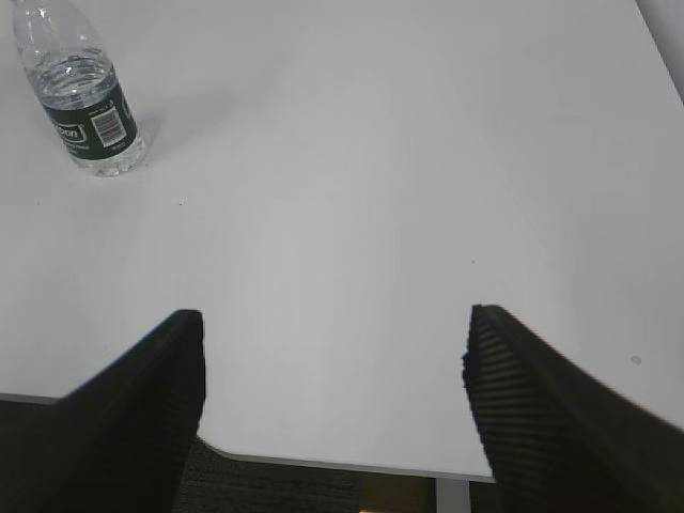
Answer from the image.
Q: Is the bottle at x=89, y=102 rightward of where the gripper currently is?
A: No
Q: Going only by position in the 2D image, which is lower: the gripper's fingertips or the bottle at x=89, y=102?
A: The gripper's fingertips
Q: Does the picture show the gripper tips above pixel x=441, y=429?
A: Yes
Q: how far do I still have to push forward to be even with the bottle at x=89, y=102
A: 29.0cm
